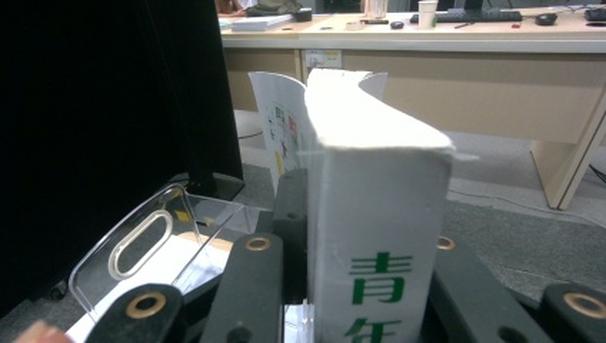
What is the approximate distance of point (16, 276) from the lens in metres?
1.037

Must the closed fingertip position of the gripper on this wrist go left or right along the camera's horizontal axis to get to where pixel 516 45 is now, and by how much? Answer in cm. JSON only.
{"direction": "right", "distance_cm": 75.7}

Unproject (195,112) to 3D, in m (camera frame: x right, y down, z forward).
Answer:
(-0.474, -0.270, 1.374)

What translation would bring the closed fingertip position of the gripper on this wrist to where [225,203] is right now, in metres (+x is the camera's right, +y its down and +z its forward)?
(-0.092, 0.025, 0.223)

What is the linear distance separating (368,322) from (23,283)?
4.738ft

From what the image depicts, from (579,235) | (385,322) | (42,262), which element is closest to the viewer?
(385,322)

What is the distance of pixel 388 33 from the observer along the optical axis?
1.253m

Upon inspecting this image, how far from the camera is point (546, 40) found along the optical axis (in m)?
1.056

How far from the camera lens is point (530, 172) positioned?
5.398 feet

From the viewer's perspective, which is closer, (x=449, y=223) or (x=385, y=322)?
(x=385, y=322)

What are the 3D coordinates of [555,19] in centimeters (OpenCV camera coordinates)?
(93.4, -56.8, 113.7)

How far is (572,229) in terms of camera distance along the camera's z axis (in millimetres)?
1285

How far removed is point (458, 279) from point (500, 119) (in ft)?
4.823

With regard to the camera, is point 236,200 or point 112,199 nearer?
point 112,199

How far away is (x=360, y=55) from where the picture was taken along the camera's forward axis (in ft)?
4.368

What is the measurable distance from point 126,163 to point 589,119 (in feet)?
6.014

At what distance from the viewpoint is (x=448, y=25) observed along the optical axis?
1.281m

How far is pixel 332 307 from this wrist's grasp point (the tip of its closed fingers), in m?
0.055

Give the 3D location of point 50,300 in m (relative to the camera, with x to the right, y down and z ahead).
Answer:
(-0.944, 0.480, 1.157)

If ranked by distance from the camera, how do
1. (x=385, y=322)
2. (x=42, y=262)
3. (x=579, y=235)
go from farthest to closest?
(x=579, y=235) > (x=42, y=262) > (x=385, y=322)

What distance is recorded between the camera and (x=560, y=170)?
134.8 cm

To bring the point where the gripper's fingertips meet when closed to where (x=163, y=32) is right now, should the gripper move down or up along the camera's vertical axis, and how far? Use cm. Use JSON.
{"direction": "up", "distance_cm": 53.8}

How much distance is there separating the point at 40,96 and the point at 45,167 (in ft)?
0.769

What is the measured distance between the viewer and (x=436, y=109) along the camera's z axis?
135.1cm

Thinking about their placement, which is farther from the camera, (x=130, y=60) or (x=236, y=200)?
(x=236, y=200)

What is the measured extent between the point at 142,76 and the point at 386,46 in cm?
100.0

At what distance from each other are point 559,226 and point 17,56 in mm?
2040
